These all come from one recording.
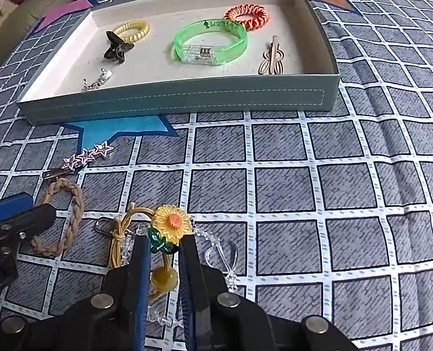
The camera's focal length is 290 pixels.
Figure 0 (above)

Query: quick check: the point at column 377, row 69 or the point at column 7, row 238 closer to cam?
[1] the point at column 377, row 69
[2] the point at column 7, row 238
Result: [2] the point at column 7, row 238
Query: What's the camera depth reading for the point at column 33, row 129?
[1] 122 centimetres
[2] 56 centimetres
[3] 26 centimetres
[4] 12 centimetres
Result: [3] 26 centimetres
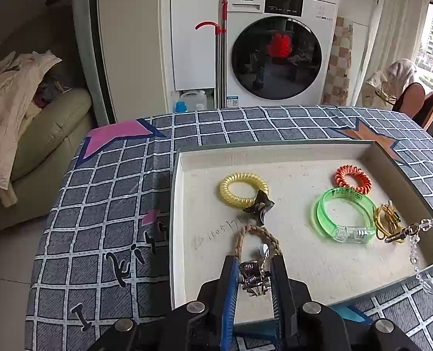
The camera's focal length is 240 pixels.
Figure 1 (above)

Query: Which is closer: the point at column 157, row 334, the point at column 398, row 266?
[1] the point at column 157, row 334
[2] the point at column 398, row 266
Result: [1] the point at column 157, row 334
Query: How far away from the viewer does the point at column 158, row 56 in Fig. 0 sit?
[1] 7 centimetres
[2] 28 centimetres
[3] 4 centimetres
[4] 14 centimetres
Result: [2] 28 centimetres
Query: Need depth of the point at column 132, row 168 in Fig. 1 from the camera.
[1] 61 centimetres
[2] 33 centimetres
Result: [2] 33 centimetres
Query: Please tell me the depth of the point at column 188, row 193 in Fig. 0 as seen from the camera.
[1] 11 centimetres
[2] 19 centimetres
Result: [2] 19 centimetres
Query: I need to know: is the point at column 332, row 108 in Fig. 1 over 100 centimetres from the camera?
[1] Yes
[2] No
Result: [2] No
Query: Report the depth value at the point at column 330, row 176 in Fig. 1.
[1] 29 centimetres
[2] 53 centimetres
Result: [1] 29 centimetres
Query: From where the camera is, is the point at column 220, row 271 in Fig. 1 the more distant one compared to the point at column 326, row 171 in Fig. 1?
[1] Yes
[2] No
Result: [2] No
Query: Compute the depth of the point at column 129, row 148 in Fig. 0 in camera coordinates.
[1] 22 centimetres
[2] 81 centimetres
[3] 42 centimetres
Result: [1] 22 centimetres
